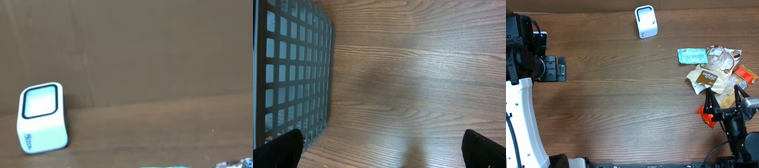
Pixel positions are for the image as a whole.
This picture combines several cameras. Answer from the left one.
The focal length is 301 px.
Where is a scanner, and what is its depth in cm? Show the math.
Location: (42, 117)
Opposite edges: (17, 121), (64, 115)
Span in pixels = √((64 − 17)² + (121 − 115)²) = 47 px
True span ≈ 9.2 cm
Depth = focal length × true span ÷ span in pixels = 301 × 9.2 ÷ 47 = 58.9 cm
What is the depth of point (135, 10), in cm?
59.5
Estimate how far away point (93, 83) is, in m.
0.677
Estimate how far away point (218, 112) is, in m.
0.571
